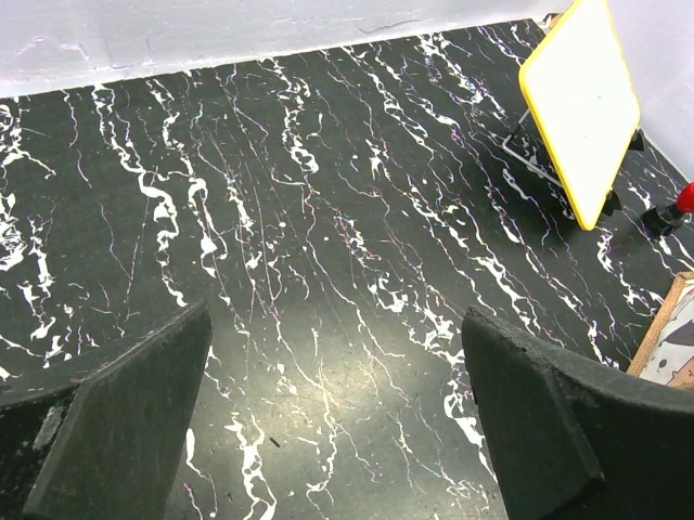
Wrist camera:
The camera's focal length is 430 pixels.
estimated depth of the surface at 579,446 (millimetres): 76
the surface at 381,183 depth (millimetres): 507
distance between the surface at 257,478 and the surface at 71,114 (millimetres): 431
more distant of the surface at 99,408 / the surface at 164,263: surface at 164,263
camera depth of the surface at 257,478 (millimetres): 337
the surface at 453,364 z-depth (millimetres): 415
